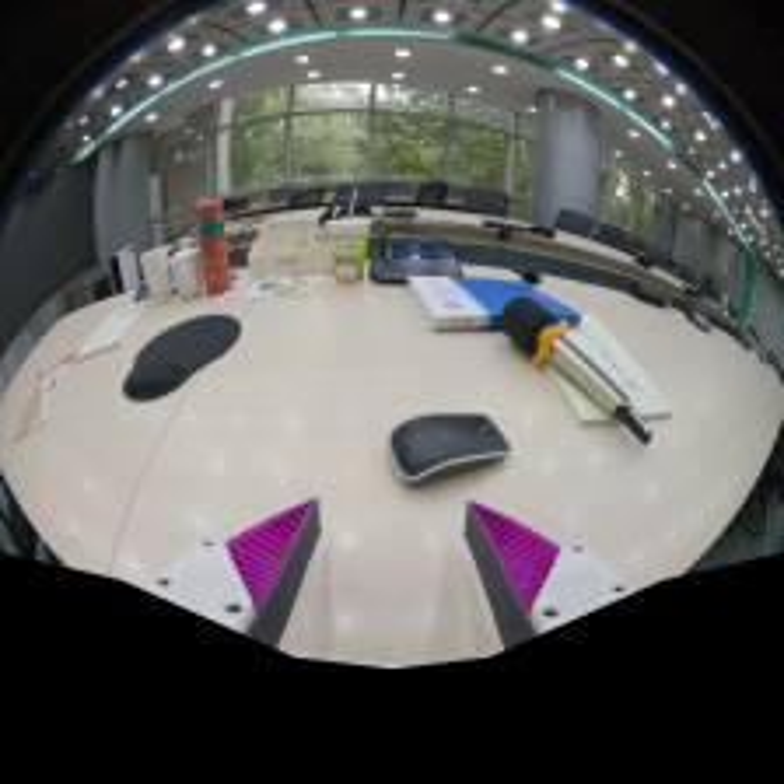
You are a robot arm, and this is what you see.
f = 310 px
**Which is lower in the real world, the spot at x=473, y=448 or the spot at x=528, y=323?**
spot at x=473, y=448

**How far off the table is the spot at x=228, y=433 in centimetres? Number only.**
0.0

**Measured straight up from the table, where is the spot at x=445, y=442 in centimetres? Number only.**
2.8

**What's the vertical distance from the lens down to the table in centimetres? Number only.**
21.4

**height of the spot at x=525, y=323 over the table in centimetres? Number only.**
5.4

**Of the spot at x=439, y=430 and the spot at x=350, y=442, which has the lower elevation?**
spot at x=350, y=442

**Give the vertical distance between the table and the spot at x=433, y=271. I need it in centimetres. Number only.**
2.8

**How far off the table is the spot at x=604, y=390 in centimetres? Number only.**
3.6

